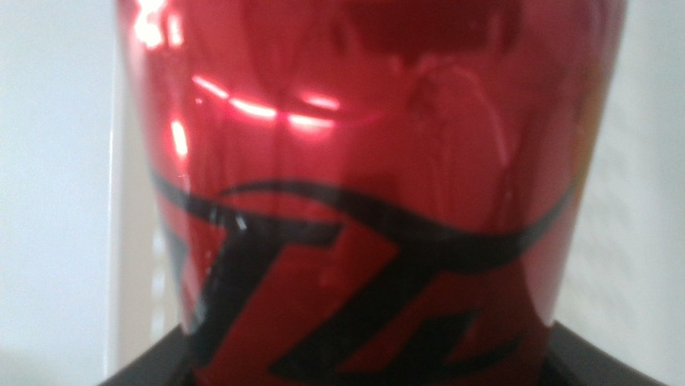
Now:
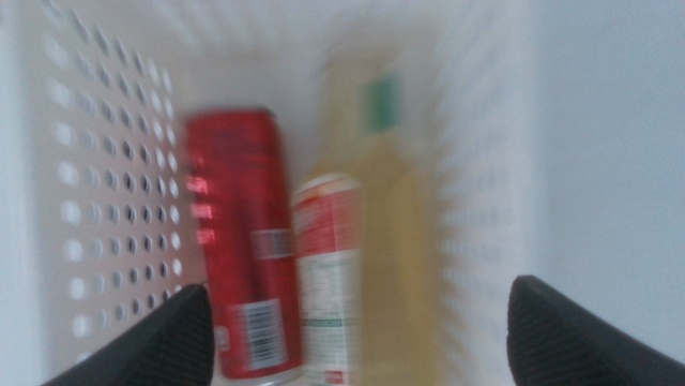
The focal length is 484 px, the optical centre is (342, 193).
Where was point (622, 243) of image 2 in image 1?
out of view
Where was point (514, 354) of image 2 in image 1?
on the gripper
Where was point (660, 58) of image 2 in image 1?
out of view
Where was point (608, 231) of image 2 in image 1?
out of view
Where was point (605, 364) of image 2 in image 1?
on the gripper
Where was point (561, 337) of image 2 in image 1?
on the gripper
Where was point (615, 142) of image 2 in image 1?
out of view
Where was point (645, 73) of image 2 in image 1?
out of view
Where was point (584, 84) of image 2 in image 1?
out of view
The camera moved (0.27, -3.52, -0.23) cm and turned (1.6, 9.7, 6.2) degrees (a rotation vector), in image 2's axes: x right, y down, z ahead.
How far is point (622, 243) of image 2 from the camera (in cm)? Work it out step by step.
Same point in image 1: out of view, so can't triangulate
Depth by eye: about 29.4 cm
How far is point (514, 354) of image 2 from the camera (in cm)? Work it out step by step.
Same point in image 1: it moves with the camera, so can't triangulate
Depth by eye: about 11.6 cm
